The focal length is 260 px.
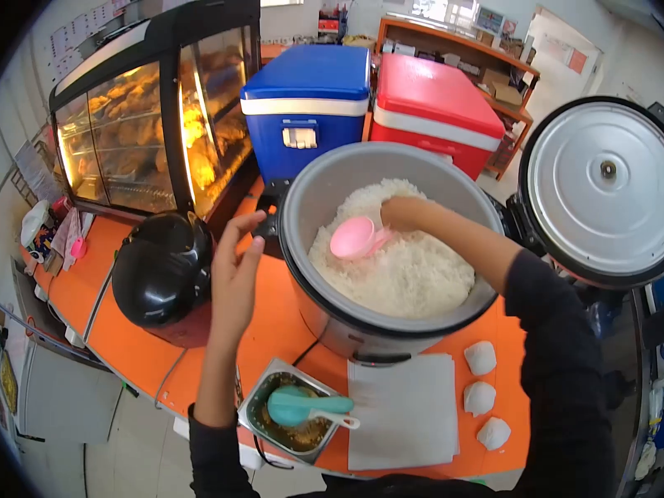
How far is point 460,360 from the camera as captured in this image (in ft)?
1.737

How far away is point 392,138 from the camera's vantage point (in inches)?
20.85

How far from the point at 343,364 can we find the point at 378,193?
1.278 feet

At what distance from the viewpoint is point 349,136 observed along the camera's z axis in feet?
1.923

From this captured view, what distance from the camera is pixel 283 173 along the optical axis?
0.655 metres

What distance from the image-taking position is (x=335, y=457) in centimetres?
40.5

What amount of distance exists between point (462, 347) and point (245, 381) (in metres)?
0.550

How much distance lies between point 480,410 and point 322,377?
0.404 m

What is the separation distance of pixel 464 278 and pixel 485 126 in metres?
0.353

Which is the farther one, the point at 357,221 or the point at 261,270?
the point at 261,270

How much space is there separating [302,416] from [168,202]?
671 millimetres

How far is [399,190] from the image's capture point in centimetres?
51.3

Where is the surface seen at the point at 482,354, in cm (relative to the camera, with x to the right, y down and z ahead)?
(35.8, 25.5, 49.7)

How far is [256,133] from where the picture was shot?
60.5 centimetres

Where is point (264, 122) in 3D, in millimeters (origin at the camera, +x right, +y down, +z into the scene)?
(-174, -315, 569)

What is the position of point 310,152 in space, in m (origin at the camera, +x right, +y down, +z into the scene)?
(-0.058, -0.251, 0.631)

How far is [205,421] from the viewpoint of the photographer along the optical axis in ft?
0.725

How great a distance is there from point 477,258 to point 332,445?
46.2cm

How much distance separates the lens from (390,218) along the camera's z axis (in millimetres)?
404
